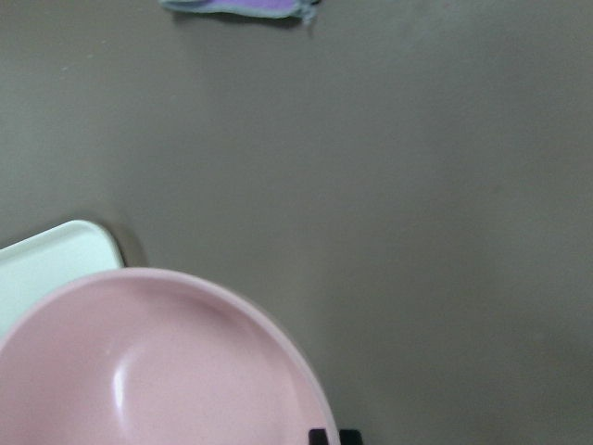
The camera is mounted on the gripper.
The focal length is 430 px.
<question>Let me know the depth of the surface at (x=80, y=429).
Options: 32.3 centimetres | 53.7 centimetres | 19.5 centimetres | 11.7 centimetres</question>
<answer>19.5 centimetres</answer>
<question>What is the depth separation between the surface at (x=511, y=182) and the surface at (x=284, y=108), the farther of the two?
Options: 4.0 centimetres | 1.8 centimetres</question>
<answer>4.0 centimetres</answer>
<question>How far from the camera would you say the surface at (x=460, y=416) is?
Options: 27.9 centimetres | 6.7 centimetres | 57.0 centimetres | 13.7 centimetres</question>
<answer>27.9 centimetres</answer>
